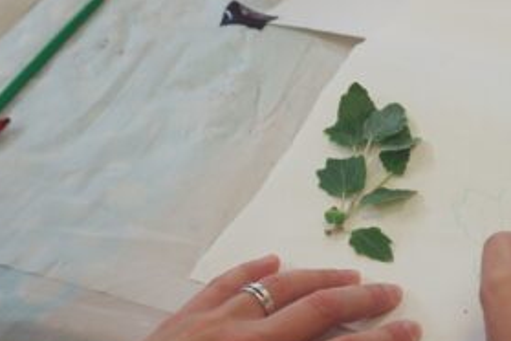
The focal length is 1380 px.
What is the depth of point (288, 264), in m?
0.71
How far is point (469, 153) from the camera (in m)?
0.76
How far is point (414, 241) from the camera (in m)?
0.71
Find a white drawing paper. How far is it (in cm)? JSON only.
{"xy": [500, 132], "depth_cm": 76.8}
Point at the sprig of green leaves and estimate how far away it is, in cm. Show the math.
Location: (354, 173)
Opposite edges: (359, 253), (367, 90)
Size in pixels = √((367 − 359)² + (253 − 90)²) = 163 px
True size ≈ 9.0 cm
Distance = focal length × true size / size in pixels = 1380 × 9.0 / 163 = 76.2 cm
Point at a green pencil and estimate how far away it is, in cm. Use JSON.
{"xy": [41, 59], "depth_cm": 83.8}
